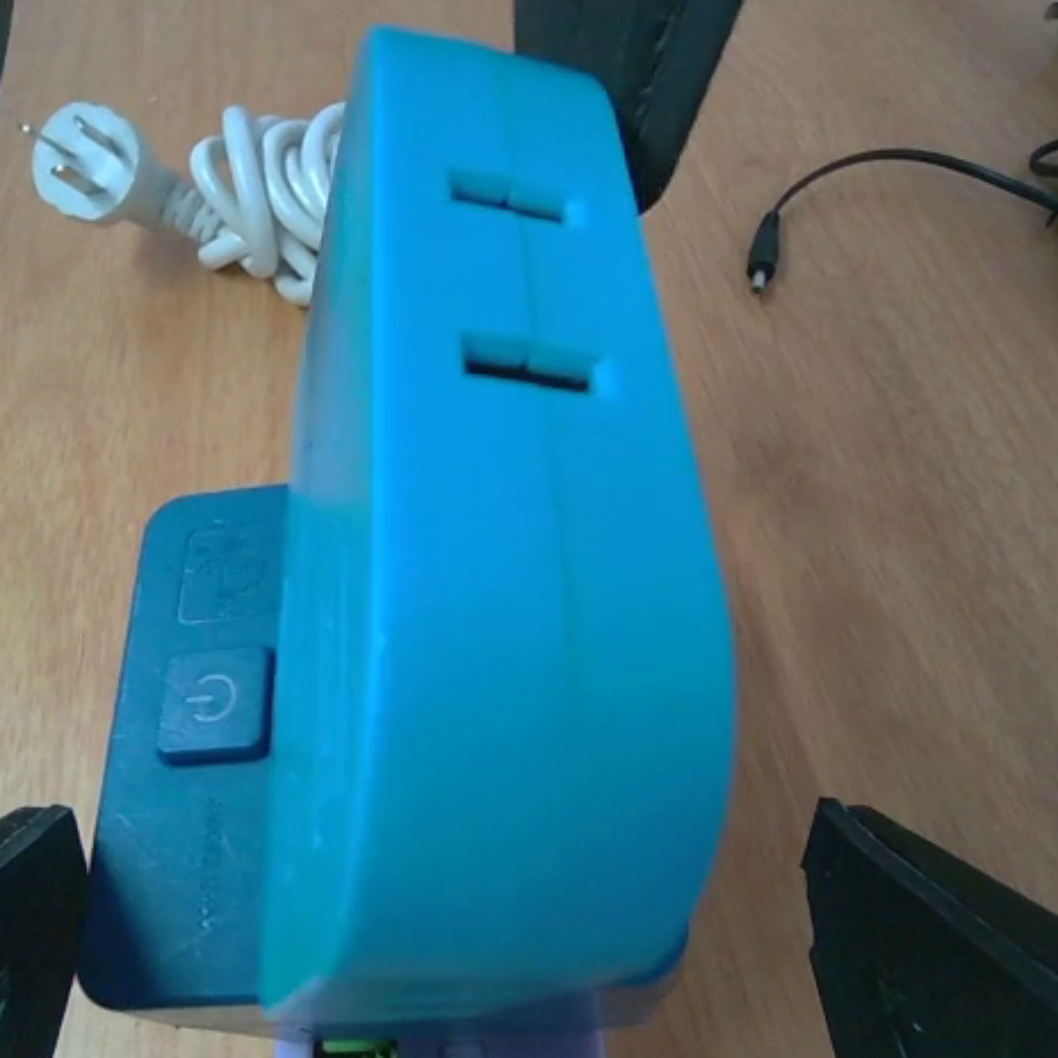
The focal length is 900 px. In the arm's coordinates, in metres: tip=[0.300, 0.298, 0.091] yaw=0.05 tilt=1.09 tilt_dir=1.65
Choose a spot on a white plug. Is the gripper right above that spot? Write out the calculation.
White plug: pixel (94, 169)
Where the gripper would land: (441, 858)
Gap right in the picture ≈ -0.104 m
Gap up in the picture ≈ 0.214 m
Picture right, in the arm's axes = (cos(yaw), sin(yaw)) = (cos(0.05), sin(0.05)) = (0.999, 0.050)
Picture up, in the arm's axes = (-sin(yaw), cos(yaw)) = (-0.050, 0.999)
Move = gap right * picture right + gap up * picture up = -0.104 * (0.999, 0.050) + 0.214 * (-0.050, 0.999) = (-0.115, 0.209) m
Target = tip + move = (0.300, 0.298) + (-0.115, 0.209) = (0.185, 0.507) m
Distance to move = sqrt((-0.115)^2 + 0.209^2) = 0.239 m
Lined up (within 0.02 m)? 0.239 >= 0.02, so no
